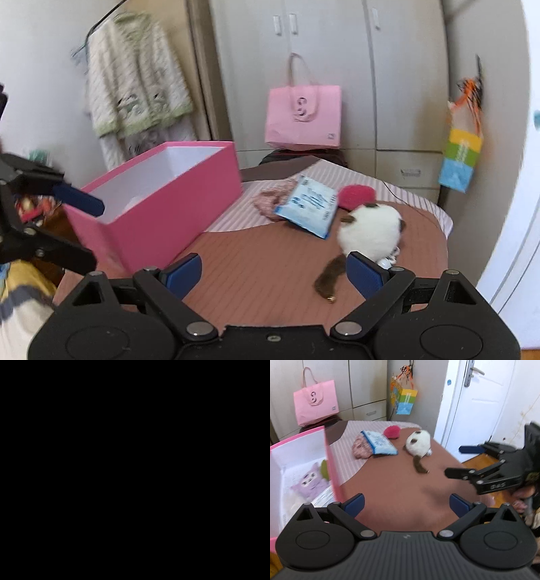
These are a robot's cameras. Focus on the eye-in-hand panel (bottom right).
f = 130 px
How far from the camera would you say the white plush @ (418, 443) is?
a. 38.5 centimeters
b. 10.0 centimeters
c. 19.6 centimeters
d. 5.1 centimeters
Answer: a
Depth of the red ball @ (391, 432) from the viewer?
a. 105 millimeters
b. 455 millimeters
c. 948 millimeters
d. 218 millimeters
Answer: b
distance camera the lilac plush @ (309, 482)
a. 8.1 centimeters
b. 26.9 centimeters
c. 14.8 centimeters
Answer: b
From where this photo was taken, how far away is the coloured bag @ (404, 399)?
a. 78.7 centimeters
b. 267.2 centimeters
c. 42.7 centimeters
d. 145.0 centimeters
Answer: a
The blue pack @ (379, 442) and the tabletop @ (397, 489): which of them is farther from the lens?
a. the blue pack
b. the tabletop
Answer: a
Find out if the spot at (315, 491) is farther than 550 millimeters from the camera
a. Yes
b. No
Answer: b
